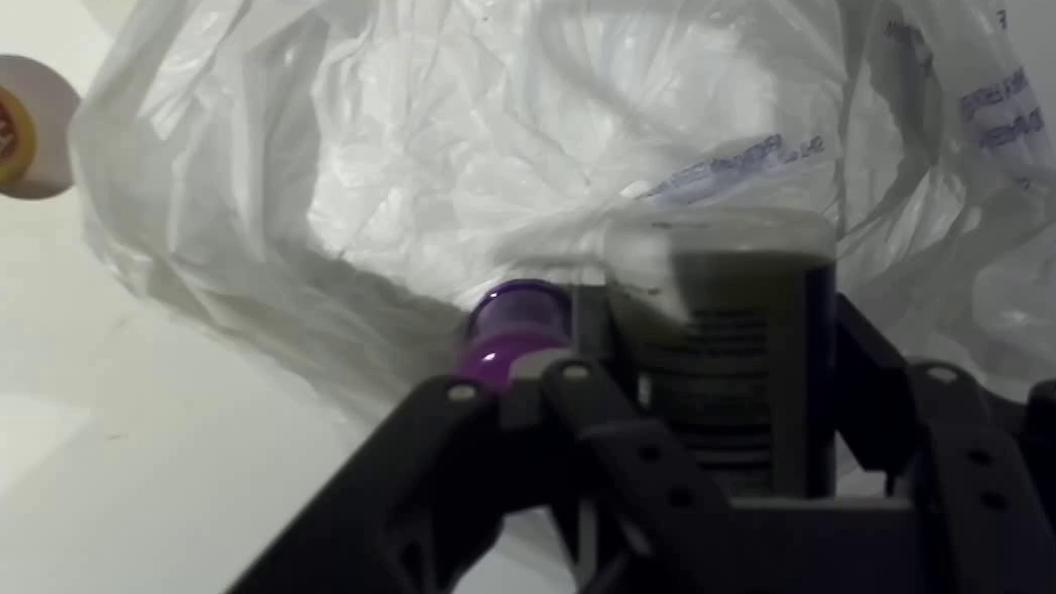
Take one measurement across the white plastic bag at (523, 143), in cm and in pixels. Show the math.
Actual size ≈ 28.3 cm
Edge pixels: (74, 143), (1047, 143)
Size in the image = 1047 − 74 = 973 px
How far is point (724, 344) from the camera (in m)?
0.13
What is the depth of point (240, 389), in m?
0.30
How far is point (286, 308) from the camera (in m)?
0.25
